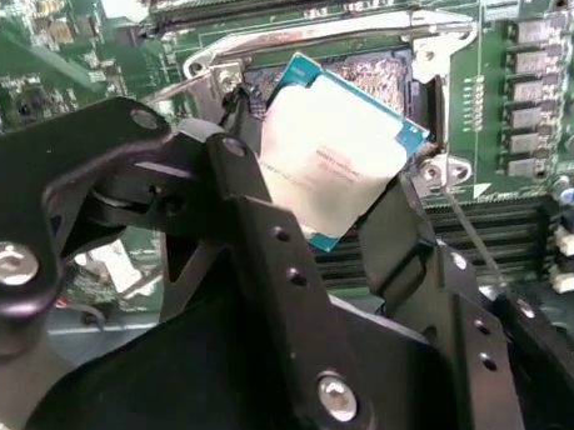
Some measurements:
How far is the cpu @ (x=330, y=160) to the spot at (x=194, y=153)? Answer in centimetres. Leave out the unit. 5.0
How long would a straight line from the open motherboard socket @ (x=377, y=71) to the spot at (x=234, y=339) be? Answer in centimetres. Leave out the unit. 12.7
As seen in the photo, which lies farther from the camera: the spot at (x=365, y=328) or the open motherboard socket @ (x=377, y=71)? open motherboard socket @ (x=377, y=71)
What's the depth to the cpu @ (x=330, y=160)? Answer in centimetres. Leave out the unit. 15.0
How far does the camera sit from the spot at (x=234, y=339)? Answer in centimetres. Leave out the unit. 7.5
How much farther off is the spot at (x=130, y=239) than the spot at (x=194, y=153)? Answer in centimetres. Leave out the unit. 11.3
